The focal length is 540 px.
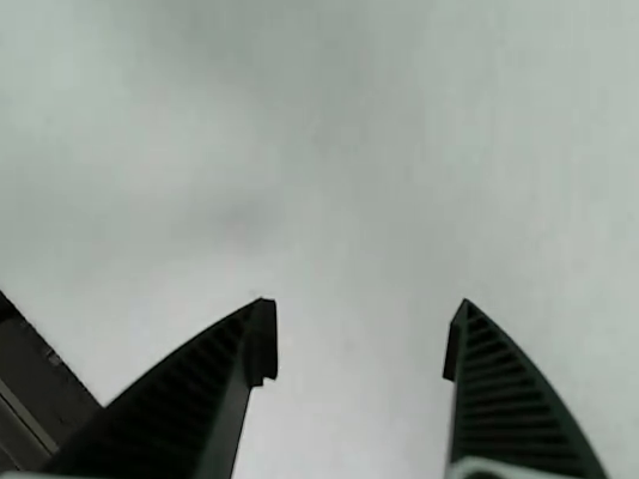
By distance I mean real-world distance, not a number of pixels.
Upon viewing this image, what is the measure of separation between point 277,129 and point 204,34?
0.129 ft

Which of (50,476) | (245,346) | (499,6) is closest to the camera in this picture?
(50,476)

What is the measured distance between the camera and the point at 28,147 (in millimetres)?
191

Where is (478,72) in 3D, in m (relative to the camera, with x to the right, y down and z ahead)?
(0.049, -0.052, 0.171)

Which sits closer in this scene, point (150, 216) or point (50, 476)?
point (50, 476)

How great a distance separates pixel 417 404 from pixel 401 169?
0.082 m

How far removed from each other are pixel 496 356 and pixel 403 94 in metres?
0.097

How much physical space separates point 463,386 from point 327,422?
10.7 cm

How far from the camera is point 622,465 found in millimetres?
185

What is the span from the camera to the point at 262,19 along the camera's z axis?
17.5 cm

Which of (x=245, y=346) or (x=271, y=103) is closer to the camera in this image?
(x=245, y=346)

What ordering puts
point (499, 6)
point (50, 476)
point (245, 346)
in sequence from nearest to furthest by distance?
point (50, 476), point (245, 346), point (499, 6)

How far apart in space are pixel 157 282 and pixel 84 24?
3.60 inches

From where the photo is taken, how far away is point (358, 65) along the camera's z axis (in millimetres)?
174

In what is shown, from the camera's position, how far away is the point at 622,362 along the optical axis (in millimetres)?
179

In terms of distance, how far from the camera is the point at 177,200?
0.188m

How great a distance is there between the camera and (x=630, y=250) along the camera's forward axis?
0.174m

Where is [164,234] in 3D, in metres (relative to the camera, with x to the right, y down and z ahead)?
(-0.055, -0.002, 0.190)

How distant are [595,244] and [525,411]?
103mm

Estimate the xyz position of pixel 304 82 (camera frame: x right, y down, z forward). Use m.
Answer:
(-0.005, -0.051, 0.177)

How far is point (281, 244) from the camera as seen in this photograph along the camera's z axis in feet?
0.612

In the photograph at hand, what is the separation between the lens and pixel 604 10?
164mm
